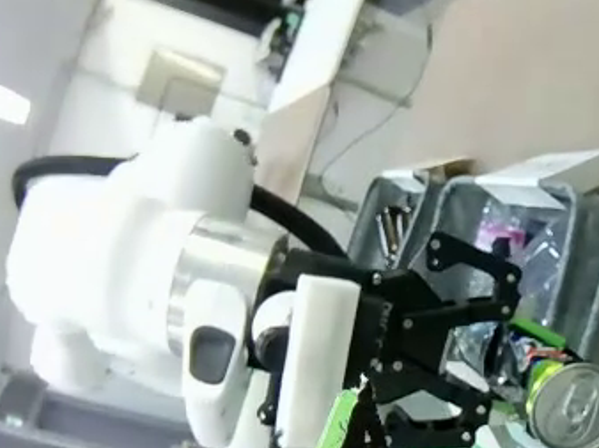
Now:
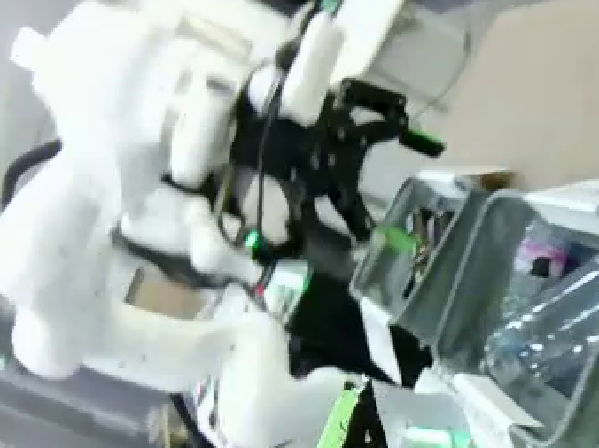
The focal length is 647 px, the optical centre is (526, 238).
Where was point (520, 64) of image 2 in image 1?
[470, 53]
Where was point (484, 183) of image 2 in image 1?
[447, 173]
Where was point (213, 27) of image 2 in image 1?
[184, 57]
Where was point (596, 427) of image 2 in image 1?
hidden
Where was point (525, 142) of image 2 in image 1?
[481, 128]
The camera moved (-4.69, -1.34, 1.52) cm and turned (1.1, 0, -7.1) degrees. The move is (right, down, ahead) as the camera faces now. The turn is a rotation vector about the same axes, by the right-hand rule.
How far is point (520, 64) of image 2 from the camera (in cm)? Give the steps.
Match in image 1: (470, 53)
Lens distortion: too large to triangulate
Estimated depth ≈ 107.1 cm
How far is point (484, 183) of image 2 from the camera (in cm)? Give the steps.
Match in image 1: (447, 173)
Lens distortion: small
Without the rotation = (447, 173) rotated by (-1.1, 0, 7.1) degrees = (455, 176)
Shift in x = 455 - 484 = -29 px
Pixels from centre = 455 - 526 = -71 px
Depth = (focal length · move right - pixels from centre · move ahead) / shift = (647 · (-4.69) - (-71) · 1.52) / (-29) = (-3034.43 - (-107.92)) / (-29) = -2926.51 / (-29) = 100.9 cm
